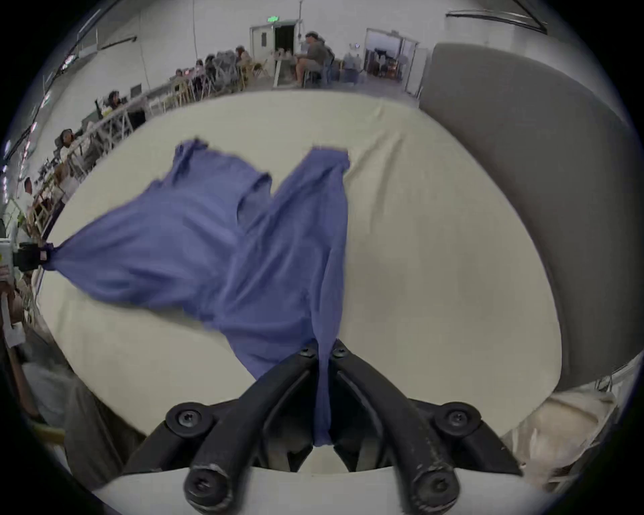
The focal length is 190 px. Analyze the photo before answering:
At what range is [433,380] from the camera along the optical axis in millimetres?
164

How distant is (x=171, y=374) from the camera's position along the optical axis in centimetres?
15.0

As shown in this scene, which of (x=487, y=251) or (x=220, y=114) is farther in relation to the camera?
(x=220, y=114)

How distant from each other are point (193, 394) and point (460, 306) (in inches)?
13.89

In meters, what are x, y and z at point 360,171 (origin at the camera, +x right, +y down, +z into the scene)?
(0.077, -0.172, 0.350)

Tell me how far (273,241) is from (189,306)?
0.125 metres

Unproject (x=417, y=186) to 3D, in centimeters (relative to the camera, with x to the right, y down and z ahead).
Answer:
(19.6, -14.7, 34.3)

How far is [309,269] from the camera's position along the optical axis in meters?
0.164

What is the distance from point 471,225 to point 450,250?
0.113m

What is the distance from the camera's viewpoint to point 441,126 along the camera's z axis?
0.671 metres

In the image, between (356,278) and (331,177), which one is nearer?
(356,278)

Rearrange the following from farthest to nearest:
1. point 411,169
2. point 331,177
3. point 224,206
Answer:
point 411,169 > point 331,177 > point 224,206

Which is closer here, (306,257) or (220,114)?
(306,257)

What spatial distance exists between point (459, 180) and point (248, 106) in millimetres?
866

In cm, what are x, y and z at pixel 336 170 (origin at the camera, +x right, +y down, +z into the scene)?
(2.8, -16.2, 32.8)

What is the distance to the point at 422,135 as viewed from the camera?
53.4 centimetres

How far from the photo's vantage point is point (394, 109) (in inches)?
28.50

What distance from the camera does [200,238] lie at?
16.9cm

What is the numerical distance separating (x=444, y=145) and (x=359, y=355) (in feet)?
2.377

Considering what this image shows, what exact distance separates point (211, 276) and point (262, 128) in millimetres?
497

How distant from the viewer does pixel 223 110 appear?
618 millimetres

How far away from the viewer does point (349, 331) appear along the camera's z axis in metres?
0.193

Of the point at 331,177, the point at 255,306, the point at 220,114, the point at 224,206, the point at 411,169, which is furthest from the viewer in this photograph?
the point at 220,114
